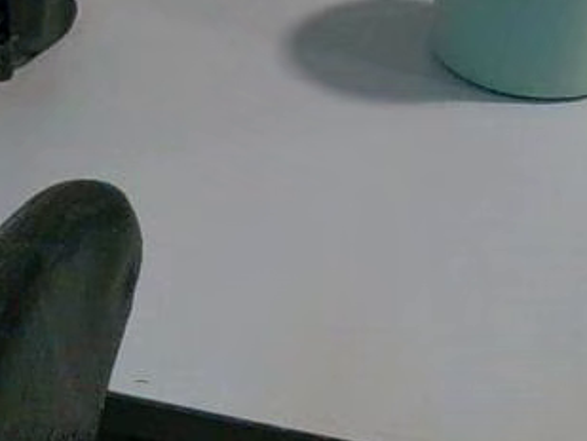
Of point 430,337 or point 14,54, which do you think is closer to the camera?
point 430,337

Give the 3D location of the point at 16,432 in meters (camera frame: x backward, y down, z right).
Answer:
(-0.068, 0.018, -0.024)

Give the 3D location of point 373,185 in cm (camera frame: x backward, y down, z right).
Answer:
(-23.6, -1.1, 2.5)

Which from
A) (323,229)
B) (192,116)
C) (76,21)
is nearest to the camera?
(323,229)

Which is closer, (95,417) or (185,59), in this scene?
(95,417)

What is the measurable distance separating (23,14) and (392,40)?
0.461 feet

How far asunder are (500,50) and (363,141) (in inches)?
2.30

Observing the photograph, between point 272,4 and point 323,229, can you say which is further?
point 272,4

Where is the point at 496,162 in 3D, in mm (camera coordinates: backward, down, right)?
(-241, -19, 65)

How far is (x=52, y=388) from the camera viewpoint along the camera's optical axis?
0.074 metres

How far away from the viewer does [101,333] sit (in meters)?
0.089

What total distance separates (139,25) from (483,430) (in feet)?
0.745

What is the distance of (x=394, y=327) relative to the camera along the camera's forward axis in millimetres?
194

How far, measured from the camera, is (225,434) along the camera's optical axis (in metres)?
0.181

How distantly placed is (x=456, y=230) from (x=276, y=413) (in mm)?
77

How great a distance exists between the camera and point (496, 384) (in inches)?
7.04

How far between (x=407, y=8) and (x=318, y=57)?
0.055m

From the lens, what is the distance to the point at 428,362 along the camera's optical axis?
0.608ft

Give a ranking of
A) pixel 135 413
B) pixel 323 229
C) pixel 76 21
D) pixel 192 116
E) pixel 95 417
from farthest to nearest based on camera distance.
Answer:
pixel 76 21
pixel 192 116
pixel 323 229
pixel 135 413
pixel 95 417

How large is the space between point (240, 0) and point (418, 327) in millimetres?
199

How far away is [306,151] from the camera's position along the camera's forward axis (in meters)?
0.252

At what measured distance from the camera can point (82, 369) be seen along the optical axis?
0.082 metres

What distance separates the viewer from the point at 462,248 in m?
0.213
